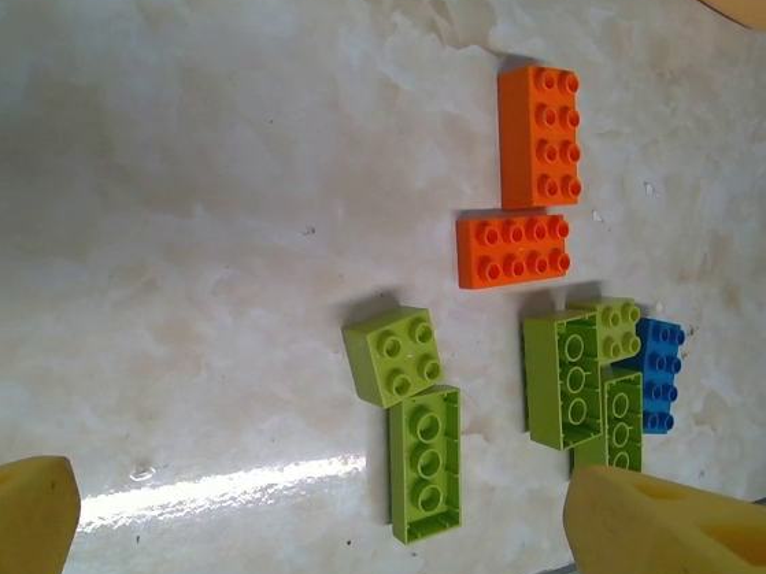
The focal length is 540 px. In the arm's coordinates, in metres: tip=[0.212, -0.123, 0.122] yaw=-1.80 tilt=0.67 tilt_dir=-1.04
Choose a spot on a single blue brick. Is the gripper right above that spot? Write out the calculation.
Single blue brick: at (659, 376)
Spot straight below the gripper: (166, 382)
Offset right in the picture: about 0.265 m
Offset up in the picture: about -0.015 m
Picture right, in the arm's axes = (cos(yaw), sin(yaw)) = (cos(-1.80), sin(-1.80)) = (-0.227, -0.974)
Picture up, in the arm's axes = (-sin(yaw), cos(yaw)) = (0.974, -0.227)
Move = offset right * picture right + offset up * picture up = 0.265 * (-0.227, -0.974) + (-0.015) * (0.974, -0.227) = (-0.075, -0.255) m
Target = tip + move = (0.212, -0.123) + (-0.075, -0.255) = (0.137, -0.378) m
Distance to move = sqrt((-0.075)^2 + (-0.255)^2) = 0.266 m
Lined up (within 0.02 m)? 0.266 >= 0.02, so no
